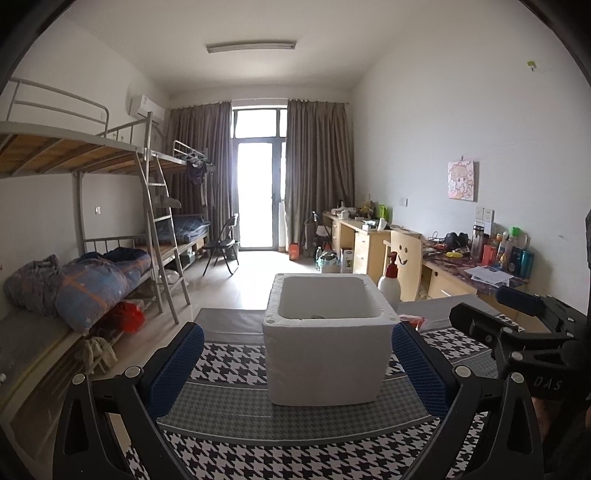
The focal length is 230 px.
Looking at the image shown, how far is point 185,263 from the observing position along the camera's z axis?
2.92 meters

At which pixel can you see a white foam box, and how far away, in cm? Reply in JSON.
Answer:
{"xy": [328, 355], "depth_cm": 26.6}

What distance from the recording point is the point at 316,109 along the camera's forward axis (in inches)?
132.82

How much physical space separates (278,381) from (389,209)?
2676mm

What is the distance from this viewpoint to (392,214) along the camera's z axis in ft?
8.21

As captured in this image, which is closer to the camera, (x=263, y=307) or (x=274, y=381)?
(x=274, y=381)

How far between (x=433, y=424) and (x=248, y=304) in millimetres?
2074

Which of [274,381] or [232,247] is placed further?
[232,247]

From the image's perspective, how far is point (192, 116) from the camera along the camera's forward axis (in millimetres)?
3161

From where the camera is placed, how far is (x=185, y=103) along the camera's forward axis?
3.08 metres

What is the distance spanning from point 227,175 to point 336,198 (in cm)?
190.7

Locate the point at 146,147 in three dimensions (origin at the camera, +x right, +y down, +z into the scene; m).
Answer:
(-1.279, -0.936, 1.455)

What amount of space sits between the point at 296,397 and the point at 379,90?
11.208 feet

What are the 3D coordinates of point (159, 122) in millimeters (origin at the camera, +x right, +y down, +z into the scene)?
(-2351, -2293, 2834)

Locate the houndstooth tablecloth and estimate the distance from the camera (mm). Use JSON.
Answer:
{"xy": [240, 369], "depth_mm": 380}

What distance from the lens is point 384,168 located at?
8.553ft

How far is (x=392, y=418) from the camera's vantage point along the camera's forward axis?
0.861ft

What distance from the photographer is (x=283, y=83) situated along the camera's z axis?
3.13 meters

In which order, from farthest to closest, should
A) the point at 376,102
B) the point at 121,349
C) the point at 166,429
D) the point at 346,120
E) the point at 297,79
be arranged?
the point at 346,120
the point at 297,79
the point at 376,102
the point at 121,349
the point at 166,429
